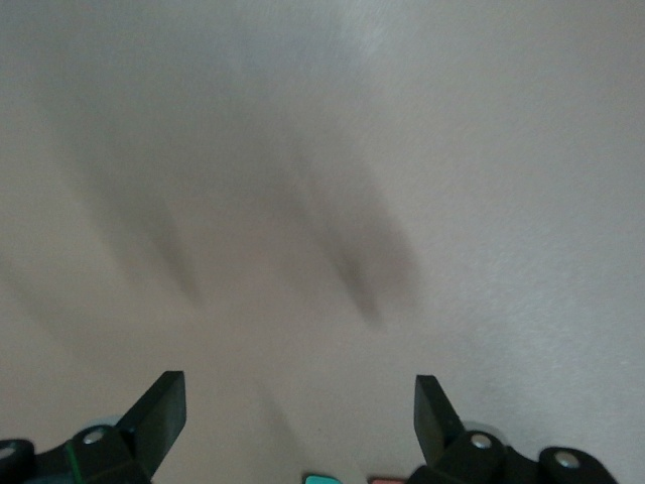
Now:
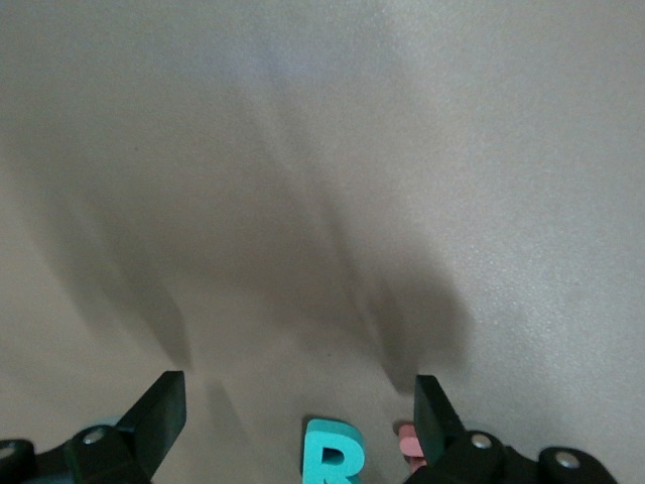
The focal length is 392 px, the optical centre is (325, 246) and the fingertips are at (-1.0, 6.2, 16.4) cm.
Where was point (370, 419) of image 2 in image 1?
[350, 477]
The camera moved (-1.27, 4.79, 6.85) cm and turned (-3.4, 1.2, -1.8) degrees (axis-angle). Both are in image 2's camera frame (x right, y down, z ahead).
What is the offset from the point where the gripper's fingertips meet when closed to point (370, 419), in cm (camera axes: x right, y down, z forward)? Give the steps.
Match in image 1: (350, 477)
Lens distortion: small
Without the rotation = (350, 477) rotated by (3.4, -1.2, 1.8) degrees = (334, 447)
Shift in x = 334 − 370 = -36 px
Pixels from centre = 334 − 325 = 9 px
Depth = (focal length × move right − pixels from centre × move ahead) / shift = (392 × (-1.27) − 9 × 6.85) / (-36) = (-497.84 − 61.65) / (-36) = -559.49 / (-36) = 15.5 cm
Right of the camera = (x − centre x) × depth / focal length = (370 − 325) × 15.5 / 392 = 1.8 cm
Down from the camera = (y − centre y) × depth / focal length = (419 − 246) × 15.5 / 392 = 6.8 cm
Offset = (right, down, depth) − fingertips = (1.8, 6.8, 15.5) − (-1.0, 6.2, 16.4) = (2.8, 0.6, -0.9) cm
Between the fingers? maybe
